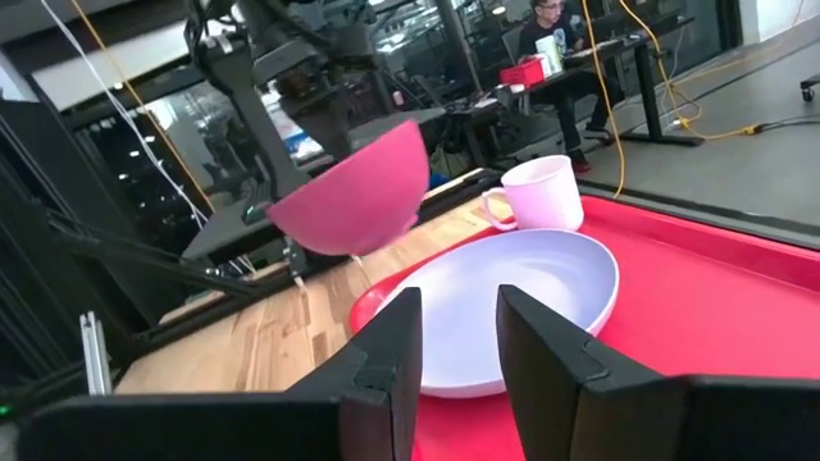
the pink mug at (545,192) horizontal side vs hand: right
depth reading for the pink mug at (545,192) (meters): 0.494
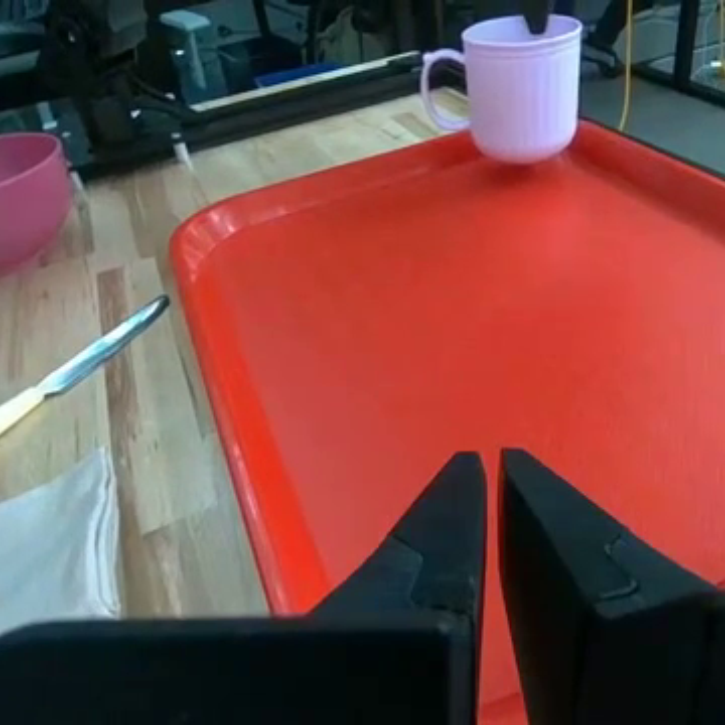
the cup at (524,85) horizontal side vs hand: right
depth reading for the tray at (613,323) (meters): 0.364
